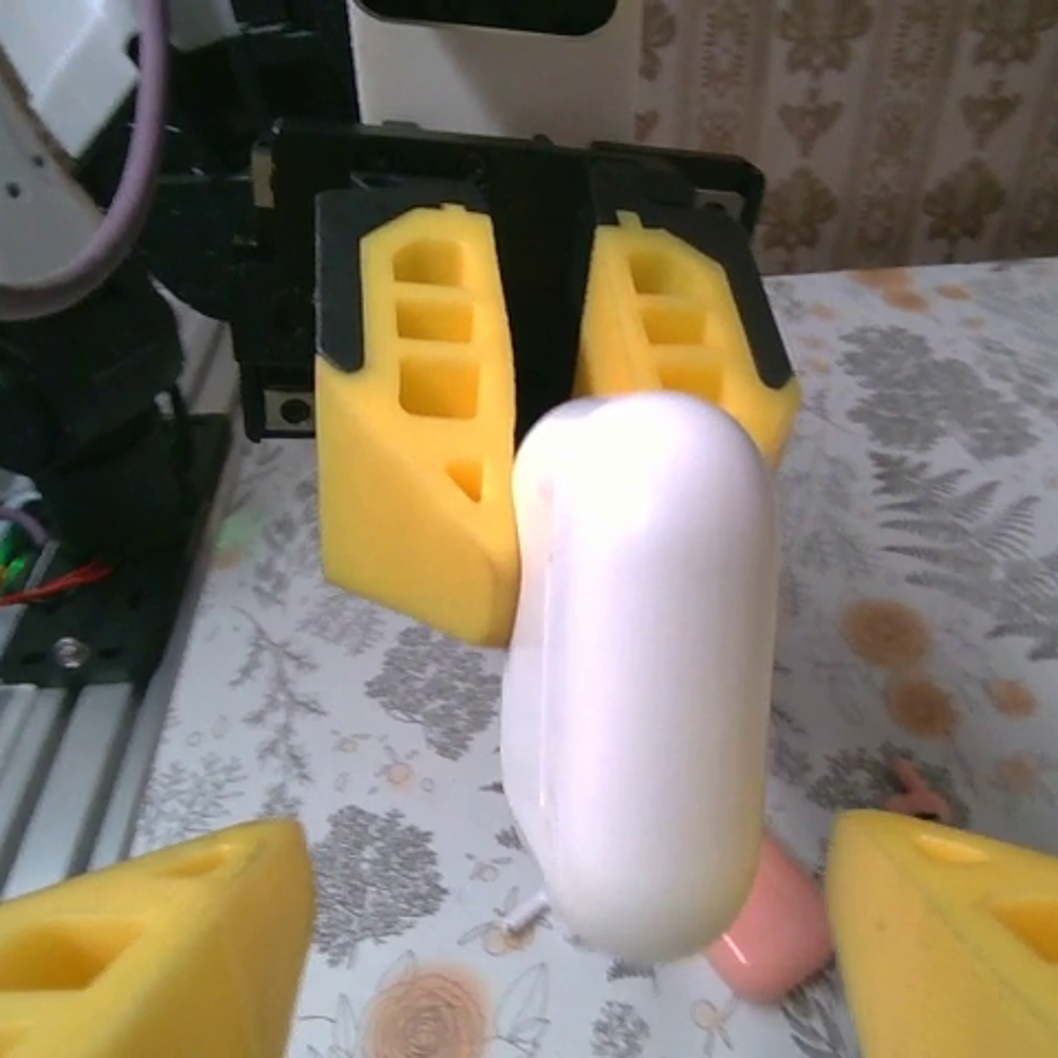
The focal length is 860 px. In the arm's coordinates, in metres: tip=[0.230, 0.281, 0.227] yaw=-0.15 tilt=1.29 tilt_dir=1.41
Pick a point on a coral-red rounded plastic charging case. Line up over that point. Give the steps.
Coral-red rounded plastic charging case: at (776, 924)
Going straight down, the gripper lands at: (570, 856)
Error right in the image ~ 0.068 m
Error up in the image ~ 0.076 m (as if seen from straight overhead; perspective puts the point's pixel below the landing spot)
Image right, in the arm's axes = (cos(yaw), sin(yaw)) = (cos(-0.15), sin(-0.15)) = (0.989, -0.149)
Image up, in the arm's axes = (-sin(yaw), cos(yaw)) = (0.149, 0.989)
Move = error right * image right + error up * image up = 0.068 * (0.989, -0.149) + 0.076 * (0.149, 0.989) = (0.079, 0.065) m
Target = tip + move = (0.230, 0.281) + (0.079, 0.065) = (0.309, 0.346) m
Length of the move = sqrt(0.079**2 + 0.065**2) = 0.102 m
Already lined up (within 0.02 m)? 0.102 >= 0.02, so no
